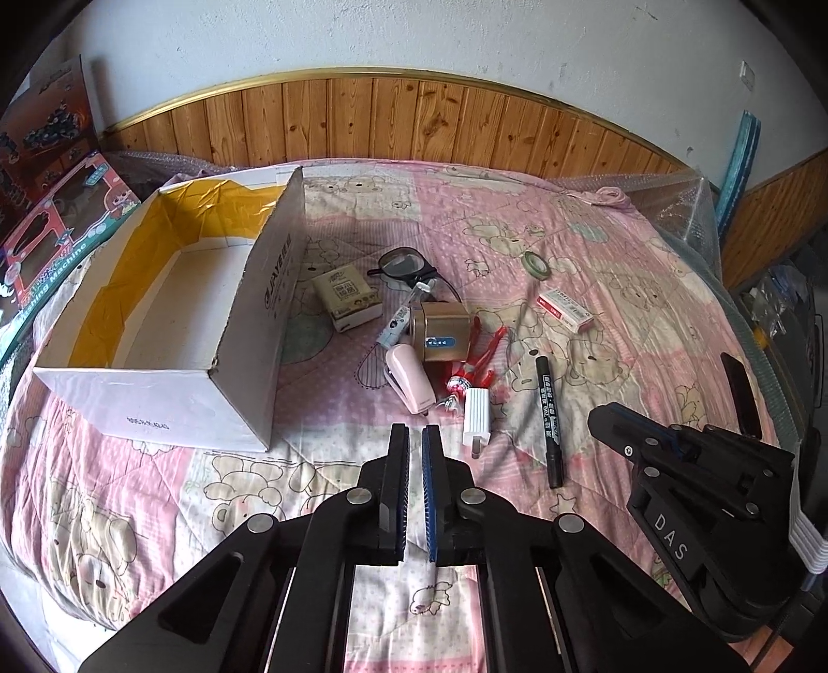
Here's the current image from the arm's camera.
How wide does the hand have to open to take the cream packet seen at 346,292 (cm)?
Roughly 5.4 cm.
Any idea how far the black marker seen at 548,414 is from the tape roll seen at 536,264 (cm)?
25.5 cm or so.
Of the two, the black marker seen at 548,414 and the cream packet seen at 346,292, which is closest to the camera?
The black marker is nearer the lens.
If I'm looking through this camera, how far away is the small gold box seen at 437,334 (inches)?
Approximately 11.2 in.
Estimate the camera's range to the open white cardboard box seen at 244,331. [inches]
The depth is 7.7 in.
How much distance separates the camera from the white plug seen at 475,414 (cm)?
I'd say 25.8 cm.
